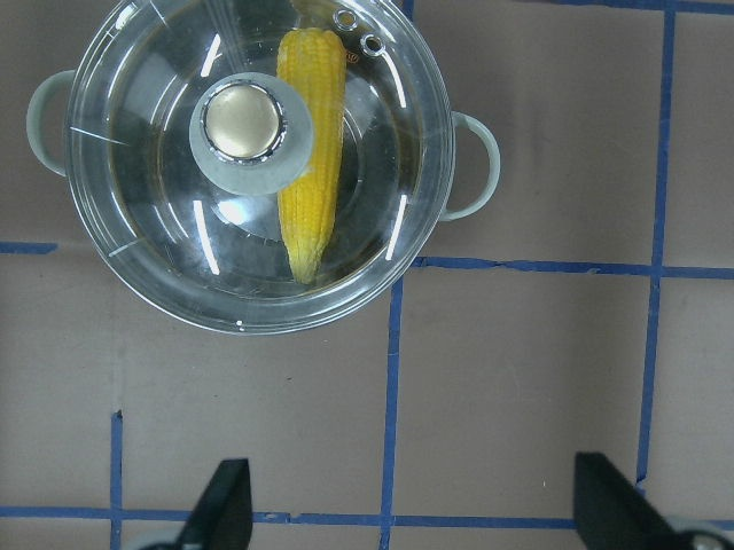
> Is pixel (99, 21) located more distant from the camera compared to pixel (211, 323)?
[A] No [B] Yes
B
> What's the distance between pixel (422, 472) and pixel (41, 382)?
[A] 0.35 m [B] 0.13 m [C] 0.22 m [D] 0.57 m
A
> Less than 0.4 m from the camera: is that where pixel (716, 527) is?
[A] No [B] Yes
A
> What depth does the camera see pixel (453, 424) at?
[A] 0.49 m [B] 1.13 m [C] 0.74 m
A
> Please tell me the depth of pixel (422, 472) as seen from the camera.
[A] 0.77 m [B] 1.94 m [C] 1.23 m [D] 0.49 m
D
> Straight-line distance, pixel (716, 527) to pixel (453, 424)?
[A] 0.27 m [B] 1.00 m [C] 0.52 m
A
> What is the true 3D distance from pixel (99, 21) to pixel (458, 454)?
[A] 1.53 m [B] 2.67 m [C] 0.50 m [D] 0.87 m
C
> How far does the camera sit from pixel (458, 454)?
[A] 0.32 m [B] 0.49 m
B
